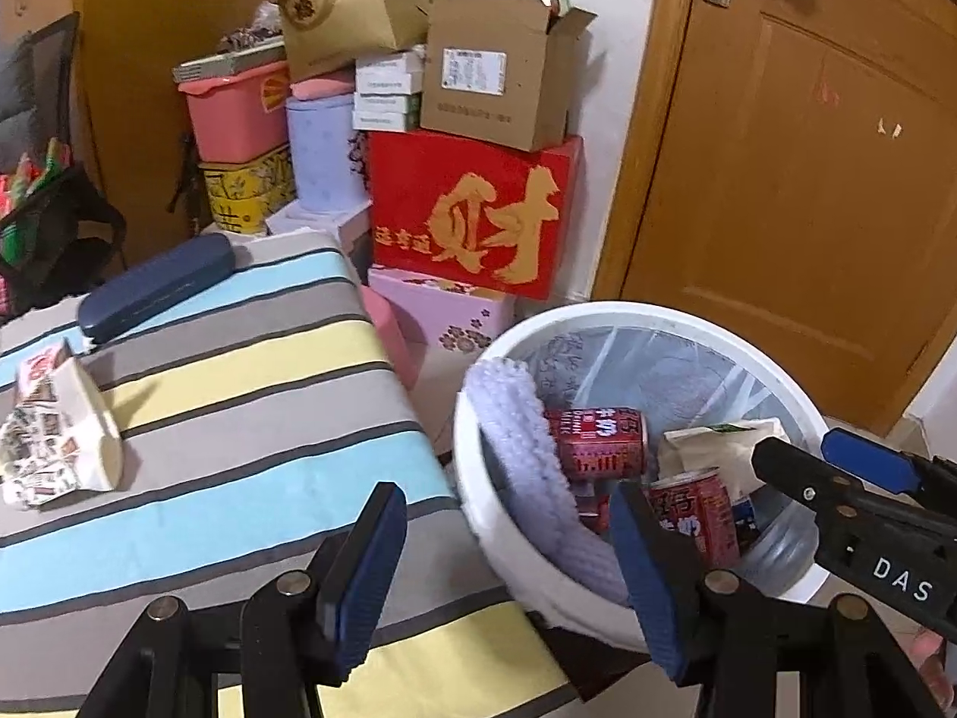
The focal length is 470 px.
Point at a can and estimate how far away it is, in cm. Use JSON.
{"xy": [597, 442], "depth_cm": 30.7}
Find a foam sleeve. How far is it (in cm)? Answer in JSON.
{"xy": [517, 439], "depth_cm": 23.3}
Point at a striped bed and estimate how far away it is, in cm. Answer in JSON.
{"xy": [176, 522], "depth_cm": 17.9}
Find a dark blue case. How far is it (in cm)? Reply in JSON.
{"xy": [157, 287], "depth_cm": 28.1}
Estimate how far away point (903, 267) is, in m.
0.719
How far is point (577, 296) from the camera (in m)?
1.097
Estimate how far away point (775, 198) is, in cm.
75.9
